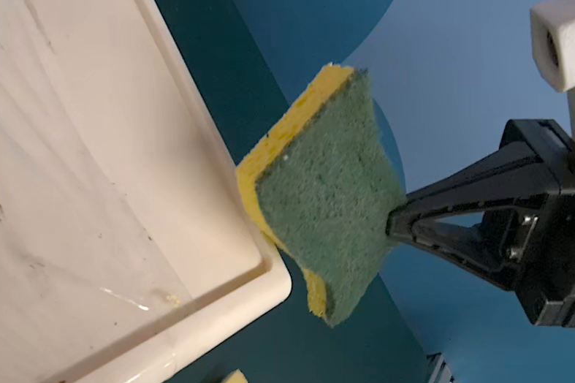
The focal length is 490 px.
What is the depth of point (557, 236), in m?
0.26
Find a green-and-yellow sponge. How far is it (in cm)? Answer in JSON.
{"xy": [321, 201], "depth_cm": 21.6}
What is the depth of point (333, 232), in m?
0.23
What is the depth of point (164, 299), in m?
0.17
